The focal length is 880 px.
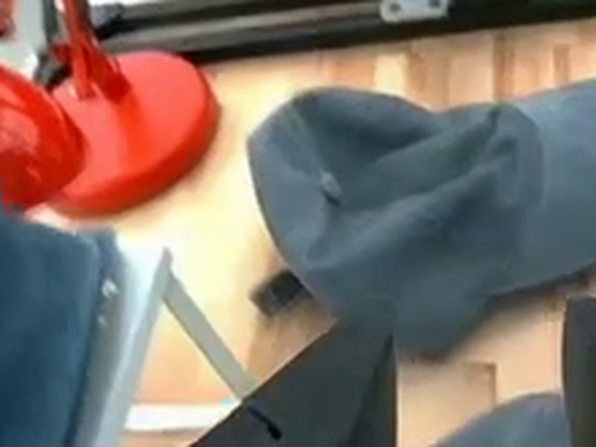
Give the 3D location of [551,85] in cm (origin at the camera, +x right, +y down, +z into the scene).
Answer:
(17.9, -9.7, 59.6)

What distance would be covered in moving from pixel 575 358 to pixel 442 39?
0.59 meters

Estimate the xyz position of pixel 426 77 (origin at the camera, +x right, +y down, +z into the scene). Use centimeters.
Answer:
(9.6, -10.8, 63.8)

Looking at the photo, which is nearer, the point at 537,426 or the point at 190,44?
the point at 537,426

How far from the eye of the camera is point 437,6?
64.9cm

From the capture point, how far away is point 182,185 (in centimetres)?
64.1

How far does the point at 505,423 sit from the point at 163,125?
33.9 cm

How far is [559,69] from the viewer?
1.976 feet

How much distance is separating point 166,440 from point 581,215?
0.873 ft

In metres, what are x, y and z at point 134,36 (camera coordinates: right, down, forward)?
(-0.135, -0.158, 0.753)

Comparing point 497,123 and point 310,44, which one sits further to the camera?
point 310,44

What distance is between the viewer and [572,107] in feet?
1.70

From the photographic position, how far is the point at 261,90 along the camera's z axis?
68.4cm

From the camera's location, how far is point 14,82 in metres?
0.46

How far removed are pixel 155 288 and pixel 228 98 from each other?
0.33 metres

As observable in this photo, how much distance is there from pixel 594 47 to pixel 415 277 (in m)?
0.26

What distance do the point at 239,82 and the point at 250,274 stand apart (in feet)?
0.63

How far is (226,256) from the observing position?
58.7cm

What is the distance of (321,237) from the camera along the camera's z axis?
48.6 cm

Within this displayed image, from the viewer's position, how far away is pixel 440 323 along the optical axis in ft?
1.55

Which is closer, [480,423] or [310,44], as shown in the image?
[480,423]
